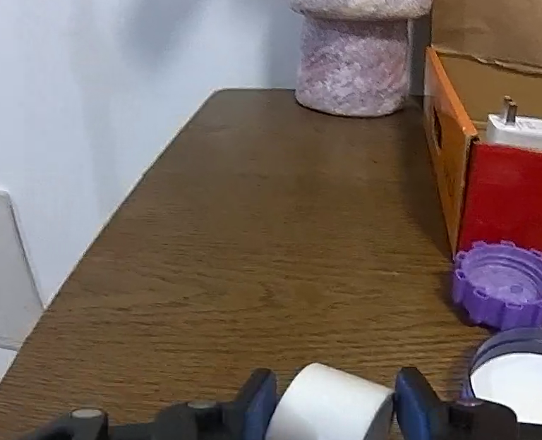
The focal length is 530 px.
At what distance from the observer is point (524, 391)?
0.183m

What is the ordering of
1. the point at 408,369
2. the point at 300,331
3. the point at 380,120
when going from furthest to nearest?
the point at 380,120 → the point at 300,331 → the point at 408,369

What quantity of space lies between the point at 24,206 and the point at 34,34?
0.259 metres

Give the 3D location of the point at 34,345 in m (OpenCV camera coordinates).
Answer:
(-0.112, 0.057, 0.225)

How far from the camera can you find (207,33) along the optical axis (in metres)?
0.567

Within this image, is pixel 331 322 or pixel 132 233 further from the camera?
pixel 132 233

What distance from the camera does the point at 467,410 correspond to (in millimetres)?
99

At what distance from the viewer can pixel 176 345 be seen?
22.4 cm

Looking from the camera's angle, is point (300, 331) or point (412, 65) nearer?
point (300, 331)

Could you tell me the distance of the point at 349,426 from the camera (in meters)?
0.122

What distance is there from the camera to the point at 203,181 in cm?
36.2

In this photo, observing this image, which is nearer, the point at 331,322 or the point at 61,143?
the point at 331,322

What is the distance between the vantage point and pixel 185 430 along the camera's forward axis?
9.1 centimetres

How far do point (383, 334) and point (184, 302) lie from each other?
95mm

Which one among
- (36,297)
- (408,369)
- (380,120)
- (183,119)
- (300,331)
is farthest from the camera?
(36,297)

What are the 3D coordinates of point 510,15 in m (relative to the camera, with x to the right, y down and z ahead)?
(0.221, -0.199, 0.436)

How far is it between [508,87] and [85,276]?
0.373m

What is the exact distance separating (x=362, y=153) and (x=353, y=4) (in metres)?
0.126

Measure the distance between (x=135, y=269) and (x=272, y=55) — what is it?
0.367m

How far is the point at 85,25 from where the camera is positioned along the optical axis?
58.1 cm

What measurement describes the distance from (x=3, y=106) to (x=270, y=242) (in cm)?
54.7

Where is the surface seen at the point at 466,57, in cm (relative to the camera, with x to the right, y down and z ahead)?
(16.5, -14.2, 41.6)

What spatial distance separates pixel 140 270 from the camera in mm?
273
